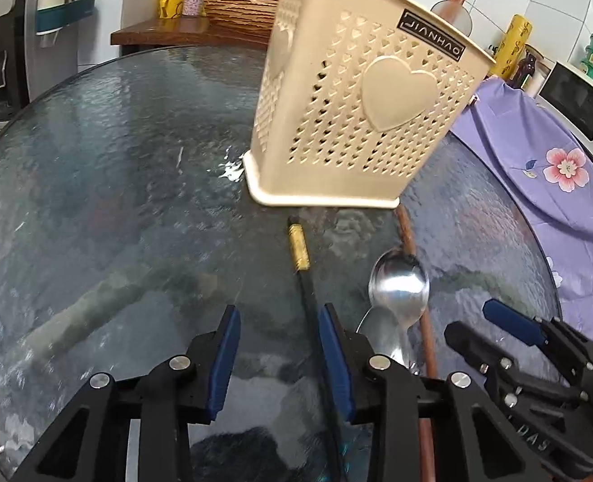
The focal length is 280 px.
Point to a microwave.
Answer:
(579, 103)

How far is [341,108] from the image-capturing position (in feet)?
0.466

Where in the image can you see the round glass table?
(102, 207)

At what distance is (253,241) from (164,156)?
108 mm

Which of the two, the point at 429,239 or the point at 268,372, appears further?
the point at 429,239

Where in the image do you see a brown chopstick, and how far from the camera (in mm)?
(428, 346), 153 mm

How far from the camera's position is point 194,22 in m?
0.616

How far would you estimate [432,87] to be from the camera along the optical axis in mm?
137

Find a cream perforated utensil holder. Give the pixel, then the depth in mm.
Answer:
(354,121), 152 mm

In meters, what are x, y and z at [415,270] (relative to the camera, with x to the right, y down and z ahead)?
(0.076, 0.018, 0.163)

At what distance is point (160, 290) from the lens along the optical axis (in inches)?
5.18

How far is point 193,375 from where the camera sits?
0.238 feet

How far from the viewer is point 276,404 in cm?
11.4

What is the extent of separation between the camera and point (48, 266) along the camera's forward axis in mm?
113

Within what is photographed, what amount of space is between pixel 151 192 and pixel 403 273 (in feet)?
0.571

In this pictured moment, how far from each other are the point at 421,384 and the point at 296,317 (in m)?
0.087

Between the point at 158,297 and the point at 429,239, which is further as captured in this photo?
the point at 429,239

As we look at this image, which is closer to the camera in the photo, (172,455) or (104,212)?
(172,455)

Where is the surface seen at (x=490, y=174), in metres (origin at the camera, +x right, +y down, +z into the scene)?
(0.384, -0.129, 0.435)

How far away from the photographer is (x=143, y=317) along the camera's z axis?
120 millimetres
